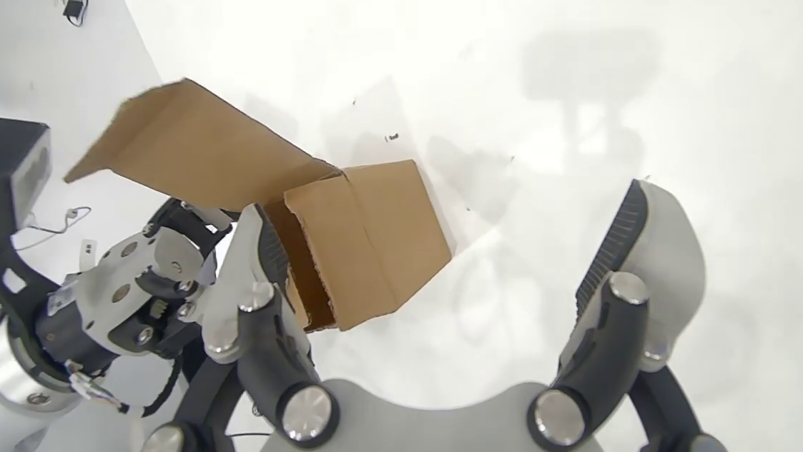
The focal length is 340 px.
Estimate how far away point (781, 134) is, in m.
0.161
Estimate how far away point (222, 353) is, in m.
0.073
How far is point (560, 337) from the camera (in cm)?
22.1
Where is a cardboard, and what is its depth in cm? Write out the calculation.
Location: (362, 237)
Edge pixels: (126, 102), (423, 284)
Apparent size = sqrt((423 - 126)^2 + (284 - 102)^2) = 348 px
True size: about 16.1 cm
Distance = focal length * true size / apparent size = 340 * 16.1 / 348 = 15.7 cm
